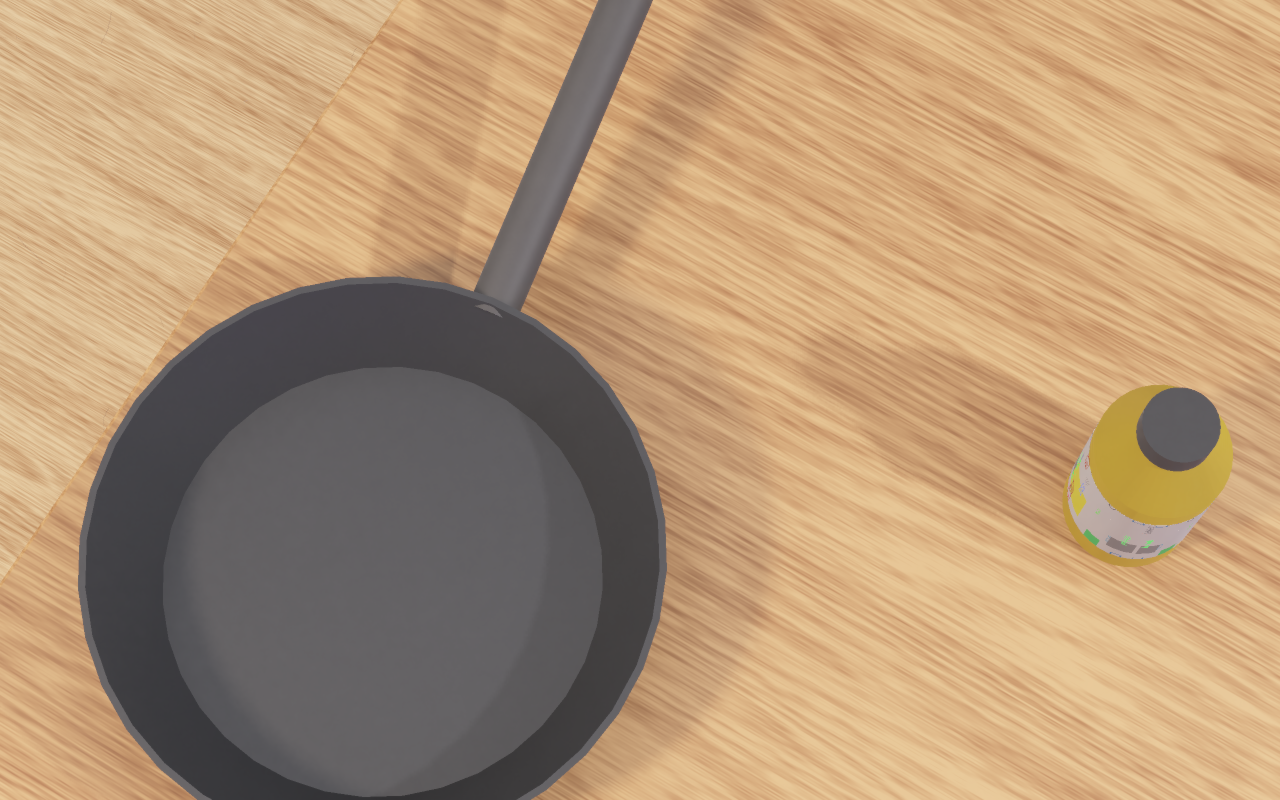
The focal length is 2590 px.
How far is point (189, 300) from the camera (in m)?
1.784
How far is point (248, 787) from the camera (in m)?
1.046
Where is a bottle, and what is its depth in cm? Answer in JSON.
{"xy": [1147, 474], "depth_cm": 100.3}
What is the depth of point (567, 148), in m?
1.090
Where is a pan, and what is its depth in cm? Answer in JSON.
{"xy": [384, 527], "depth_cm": 109.8}
